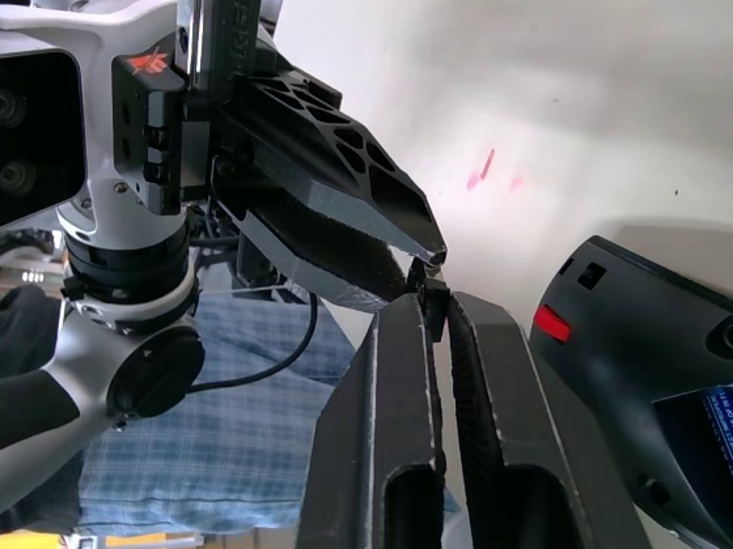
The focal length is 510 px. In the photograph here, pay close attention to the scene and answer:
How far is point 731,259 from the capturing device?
13.4cm

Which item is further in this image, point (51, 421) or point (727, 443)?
point (51, 421)

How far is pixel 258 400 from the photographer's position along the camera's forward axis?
0.768 metres

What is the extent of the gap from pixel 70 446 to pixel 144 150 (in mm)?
238

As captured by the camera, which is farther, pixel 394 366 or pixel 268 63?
pixel 268 63

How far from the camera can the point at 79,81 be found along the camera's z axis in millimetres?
127

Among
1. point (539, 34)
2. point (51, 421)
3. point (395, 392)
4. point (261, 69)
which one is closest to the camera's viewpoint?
point (395, 392)

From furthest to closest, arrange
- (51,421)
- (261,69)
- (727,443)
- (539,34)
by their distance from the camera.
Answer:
(51,421) > (539,34) > (261,69) > (727,443)

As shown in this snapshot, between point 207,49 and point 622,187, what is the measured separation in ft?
0.437

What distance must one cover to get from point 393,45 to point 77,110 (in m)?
0.234

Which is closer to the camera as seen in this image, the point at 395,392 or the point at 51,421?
the point at 395,392

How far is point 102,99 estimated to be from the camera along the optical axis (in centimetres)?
14.2

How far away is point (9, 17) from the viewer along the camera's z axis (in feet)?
0.413

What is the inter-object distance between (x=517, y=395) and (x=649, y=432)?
0.080 metres

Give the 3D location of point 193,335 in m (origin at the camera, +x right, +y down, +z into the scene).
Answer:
(-0.103, 0.036, 0.304)

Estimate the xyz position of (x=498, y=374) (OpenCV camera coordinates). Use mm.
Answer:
(17, 13, 67)

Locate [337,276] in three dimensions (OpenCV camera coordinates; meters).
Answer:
(-0.007, 0.000, 0.120)

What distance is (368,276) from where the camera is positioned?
0.119 metres

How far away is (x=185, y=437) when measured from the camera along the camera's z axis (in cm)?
71.0

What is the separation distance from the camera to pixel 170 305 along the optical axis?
278 millimetres

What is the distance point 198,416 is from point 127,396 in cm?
45.7

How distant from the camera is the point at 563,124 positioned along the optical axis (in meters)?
0.193
